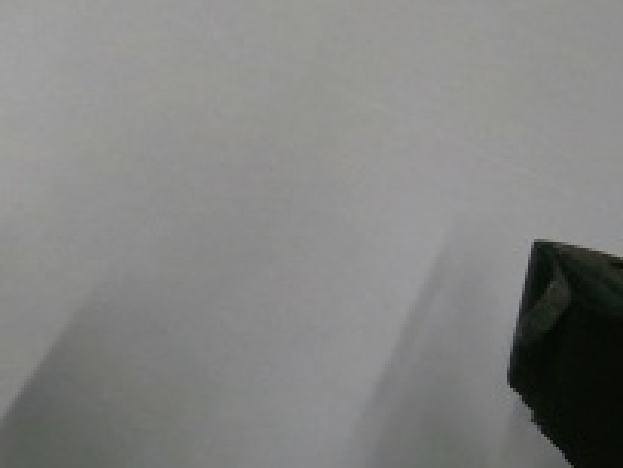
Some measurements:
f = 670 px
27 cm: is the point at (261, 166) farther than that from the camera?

No.

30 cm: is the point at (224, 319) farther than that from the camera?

No.

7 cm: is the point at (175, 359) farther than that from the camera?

Yes.

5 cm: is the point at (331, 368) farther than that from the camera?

Yes.

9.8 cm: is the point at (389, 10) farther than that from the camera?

Yes.

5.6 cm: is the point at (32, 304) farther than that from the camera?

Yes.

